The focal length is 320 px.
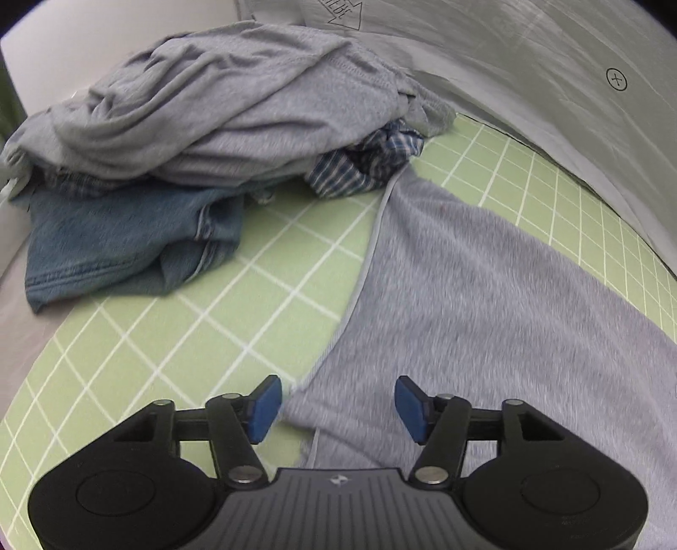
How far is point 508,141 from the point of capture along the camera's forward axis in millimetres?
315

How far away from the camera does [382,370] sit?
0.17 metres

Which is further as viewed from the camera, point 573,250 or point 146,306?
point 573,250

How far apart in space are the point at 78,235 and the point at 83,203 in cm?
2.2

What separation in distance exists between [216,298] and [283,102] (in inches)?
5.05

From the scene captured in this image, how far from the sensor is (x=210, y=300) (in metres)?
0.19

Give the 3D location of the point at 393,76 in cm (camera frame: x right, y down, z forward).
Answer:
(4.5, -18.5, 20.0)

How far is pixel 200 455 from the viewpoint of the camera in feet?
0.48

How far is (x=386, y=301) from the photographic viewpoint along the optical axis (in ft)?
0.64

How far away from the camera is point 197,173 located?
15.9 cm

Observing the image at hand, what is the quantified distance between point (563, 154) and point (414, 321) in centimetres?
33.1

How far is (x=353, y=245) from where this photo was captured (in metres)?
0.22

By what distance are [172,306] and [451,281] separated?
0.602ft

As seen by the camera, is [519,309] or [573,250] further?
[573,250]

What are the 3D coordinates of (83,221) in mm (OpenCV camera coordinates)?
(-165, -56, 150)

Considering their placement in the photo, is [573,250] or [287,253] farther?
[573,250]

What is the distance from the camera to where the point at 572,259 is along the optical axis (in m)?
0.23

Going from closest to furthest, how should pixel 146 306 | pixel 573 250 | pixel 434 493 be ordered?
1. pixel 434 493
2. pixel 146 306
3. pixel 573 250

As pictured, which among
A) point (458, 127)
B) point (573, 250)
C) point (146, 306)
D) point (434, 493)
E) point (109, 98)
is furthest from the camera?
point (458, 127)

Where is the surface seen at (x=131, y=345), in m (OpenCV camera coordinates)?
(-0.132, 0.024, 0.171)

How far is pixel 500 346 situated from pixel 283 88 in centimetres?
20.9

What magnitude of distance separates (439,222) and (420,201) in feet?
0.08

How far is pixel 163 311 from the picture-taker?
0.602 feet
